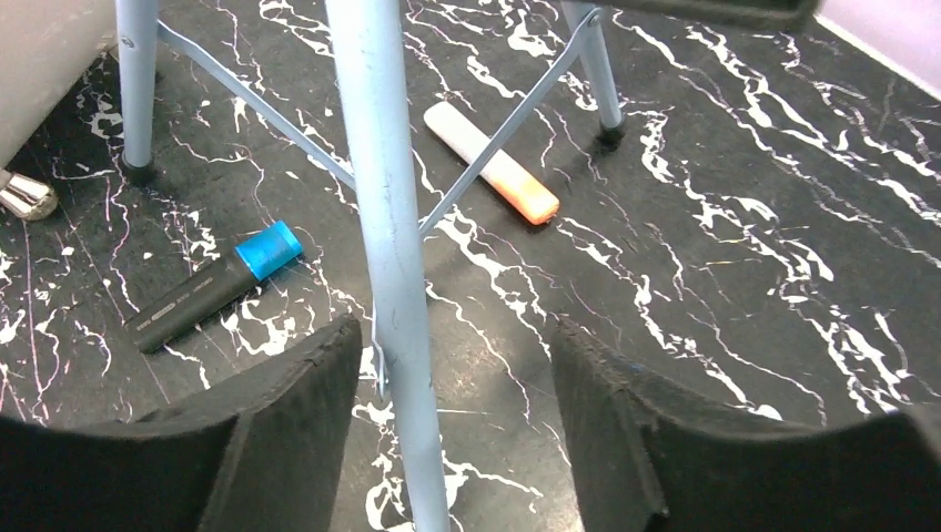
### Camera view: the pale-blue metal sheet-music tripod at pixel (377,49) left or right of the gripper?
Left.

